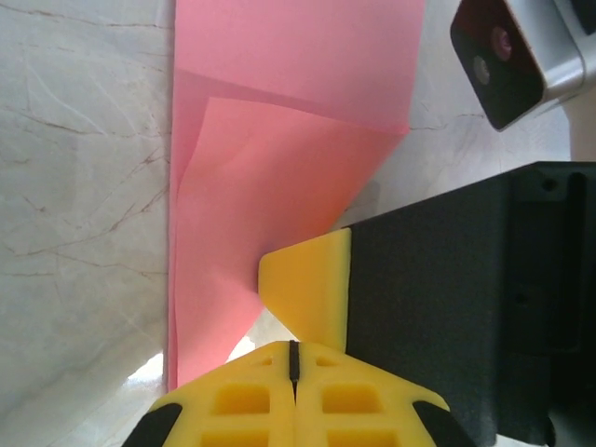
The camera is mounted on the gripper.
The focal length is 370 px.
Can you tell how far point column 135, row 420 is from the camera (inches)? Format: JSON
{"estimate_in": 3.8}

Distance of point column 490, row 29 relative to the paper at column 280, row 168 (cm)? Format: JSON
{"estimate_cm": 7.4}

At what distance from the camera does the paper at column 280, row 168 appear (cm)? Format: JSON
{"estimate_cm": 11.7}

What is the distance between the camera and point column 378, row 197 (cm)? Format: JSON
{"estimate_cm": 14.8}

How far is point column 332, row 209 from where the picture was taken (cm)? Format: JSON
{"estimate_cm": 13.3}

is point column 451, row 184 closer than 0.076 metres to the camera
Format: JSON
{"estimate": false}

